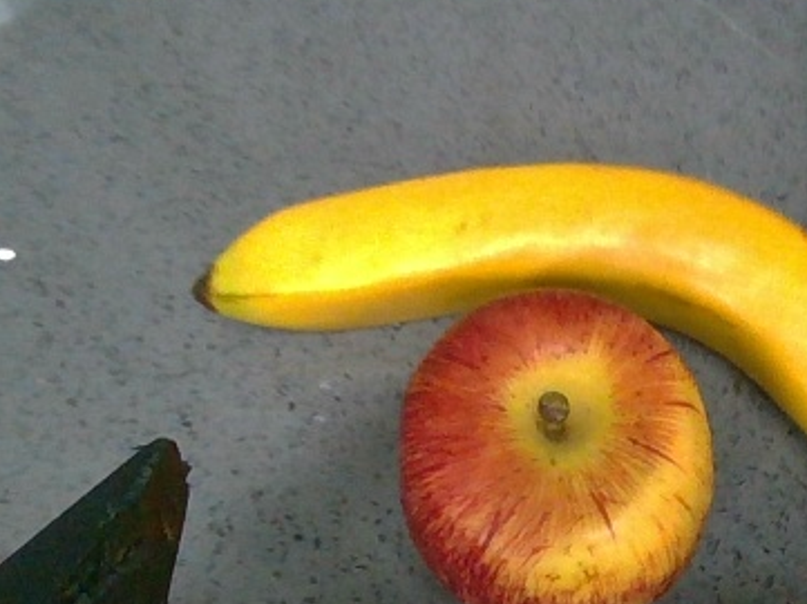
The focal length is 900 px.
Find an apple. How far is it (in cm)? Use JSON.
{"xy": [555, 464], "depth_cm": 17.3}
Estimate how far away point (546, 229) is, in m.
0.23
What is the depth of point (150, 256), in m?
0.28
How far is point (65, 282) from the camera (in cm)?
27.4
